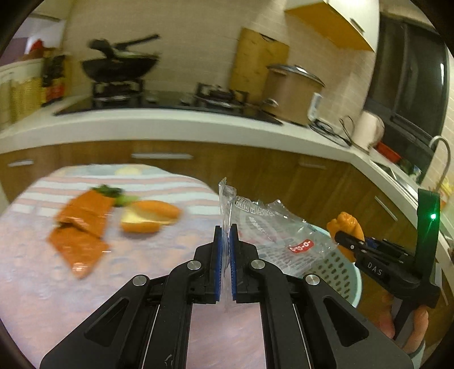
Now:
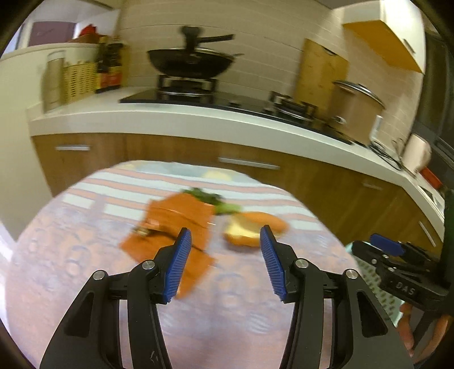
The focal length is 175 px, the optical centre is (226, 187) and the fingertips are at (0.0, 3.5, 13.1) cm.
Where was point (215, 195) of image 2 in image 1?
[117, 189]
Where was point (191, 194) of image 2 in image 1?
[96, 190]
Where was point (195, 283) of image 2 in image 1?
[92, 266]
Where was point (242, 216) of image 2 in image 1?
[138, 205]
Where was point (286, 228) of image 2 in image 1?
[181, 214]
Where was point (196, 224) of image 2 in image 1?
[96, 215]
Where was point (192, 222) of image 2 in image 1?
[93, 215]
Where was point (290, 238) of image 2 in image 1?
[186, 223]
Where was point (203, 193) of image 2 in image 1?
[107, 188]
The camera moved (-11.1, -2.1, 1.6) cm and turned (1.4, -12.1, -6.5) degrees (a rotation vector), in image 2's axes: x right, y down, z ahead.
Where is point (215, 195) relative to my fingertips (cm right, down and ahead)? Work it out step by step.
In image 1: (117, 189)
Lens distortion: too large to triangulate
Depth by eye ~ 27.2 cm
Right of the camera = (x - centre x) * depth / focal length = (215 - 226) * 27.2 / 175 = -1.7 cm
Down from the camera = (y - centre y) * depth / focal length = (195 - 187) * 27.2 / 175 = 1.2 cm
Offset = (right, down, depth) - fingertips = (-1.7, 1.2, 27.2) - (0.0, 3.5, 13.1) = (-1.7, -2.3, 14.1) cm
Between the fingers? no
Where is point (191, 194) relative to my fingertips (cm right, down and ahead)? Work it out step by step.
In image 1: (96, 190)
Lens distortion: too large to triangulate
Depth by eye ~ 25.8 cm
Right of the camera = (x - centre x) * depth / focal length = (191 - 226) * 25.8 / 175 = -5.2 cm
Down from the camera = (y - centre y) * depth / focal length = (194 - 187) * 25.8 / 175 = 1.0 cm
Offset = (right, down, depth) - fingertips = (-5.2, 1.0, 25.8) - (0.0, 3.5, 13.1) = (-5.2, -2.5, 12.7) cm
Between the fingers? no
